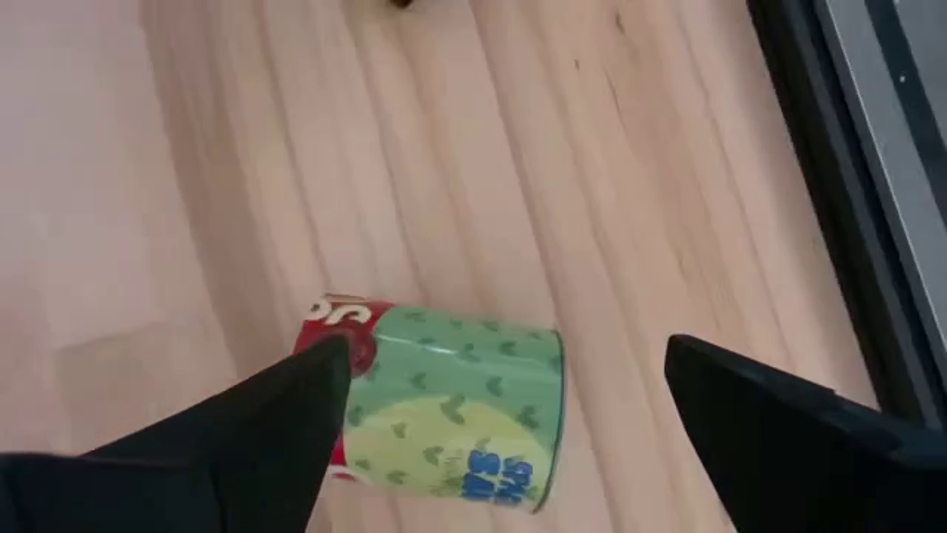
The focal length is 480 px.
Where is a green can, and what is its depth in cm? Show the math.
Pixel: (446, 407)
Opposite edges: (412, 490), (442, 312)
Span in pixels = sqrt((442 - 412)^2 + (490 - 312)^2) = 181 px
True span ≈ 5.6 cm
Distance = focal length * true span / span in pixels = 480 * 5.6 / 181 = 14.9 cm
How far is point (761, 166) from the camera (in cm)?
22.9
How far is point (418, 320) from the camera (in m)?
0.15
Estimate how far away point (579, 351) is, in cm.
21.5
